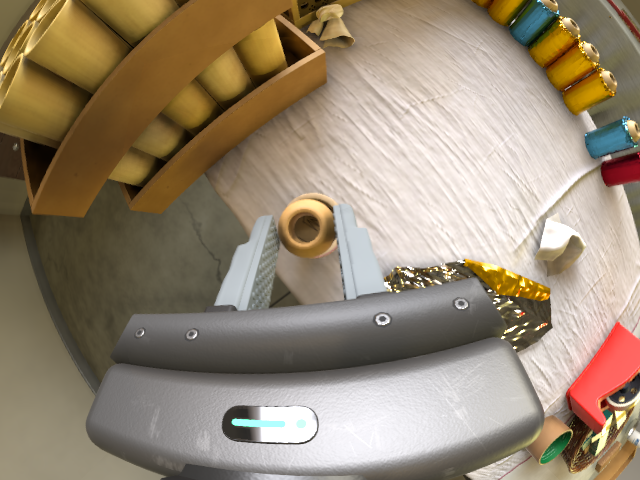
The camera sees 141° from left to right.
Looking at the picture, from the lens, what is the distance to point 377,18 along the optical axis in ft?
0.90

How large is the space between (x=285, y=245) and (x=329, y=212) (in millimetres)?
32

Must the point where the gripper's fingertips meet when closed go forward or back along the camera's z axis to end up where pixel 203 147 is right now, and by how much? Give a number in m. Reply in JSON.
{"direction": "forward", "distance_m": 0.091}

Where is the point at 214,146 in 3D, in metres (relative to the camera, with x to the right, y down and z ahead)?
(-0.116, -0.103, 0.256)

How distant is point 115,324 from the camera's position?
110.8cm

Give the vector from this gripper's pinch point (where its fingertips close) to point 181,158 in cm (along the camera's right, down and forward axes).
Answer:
(-13.4, -7.5, 8.0)

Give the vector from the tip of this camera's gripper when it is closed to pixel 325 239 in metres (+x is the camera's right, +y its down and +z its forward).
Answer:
(0.011, 0.009, -0.009)

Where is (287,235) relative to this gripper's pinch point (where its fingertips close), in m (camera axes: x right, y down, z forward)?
(-0.009, 0.007, -0.010)

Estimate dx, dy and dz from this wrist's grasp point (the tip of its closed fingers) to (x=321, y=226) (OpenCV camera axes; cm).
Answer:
(0.9, 0.2, -1.1)

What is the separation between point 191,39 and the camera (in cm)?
12.9

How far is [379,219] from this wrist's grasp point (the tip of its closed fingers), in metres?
0.15

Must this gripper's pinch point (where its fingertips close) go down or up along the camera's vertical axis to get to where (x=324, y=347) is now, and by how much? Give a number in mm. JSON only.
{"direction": "down", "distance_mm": 33}

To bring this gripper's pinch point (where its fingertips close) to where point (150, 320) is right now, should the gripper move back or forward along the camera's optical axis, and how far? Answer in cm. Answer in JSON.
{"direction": "back", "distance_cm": 8.5}

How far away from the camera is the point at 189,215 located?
3.500 ft

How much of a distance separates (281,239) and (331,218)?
0.03 m

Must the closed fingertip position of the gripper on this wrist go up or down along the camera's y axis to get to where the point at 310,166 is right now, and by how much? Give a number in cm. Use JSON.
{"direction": "up", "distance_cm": 7.3}

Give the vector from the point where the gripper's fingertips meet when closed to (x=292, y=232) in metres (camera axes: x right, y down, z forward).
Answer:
(-0.008, 0.005, 0.001)

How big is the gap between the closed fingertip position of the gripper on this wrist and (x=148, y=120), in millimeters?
158

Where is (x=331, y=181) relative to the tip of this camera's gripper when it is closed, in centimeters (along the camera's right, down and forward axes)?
(2.1, -5.6, 13.0)

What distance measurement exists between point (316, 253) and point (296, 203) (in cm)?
3.1
